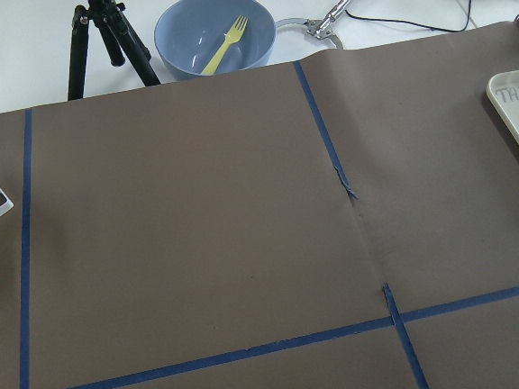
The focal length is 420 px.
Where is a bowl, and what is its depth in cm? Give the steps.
Pixel: (191, 29)
Endpoints: (155, 39), (274, 39)
Size in the image = 274 - 155 = 119 px
Actual size: about 19.0 cm
Depth = focal length * actual size / size in the image = 420 * 19.0 / 119 = 67.1 cm
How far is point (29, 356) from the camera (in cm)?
44.8
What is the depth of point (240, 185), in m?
0.535
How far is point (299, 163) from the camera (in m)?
0.547
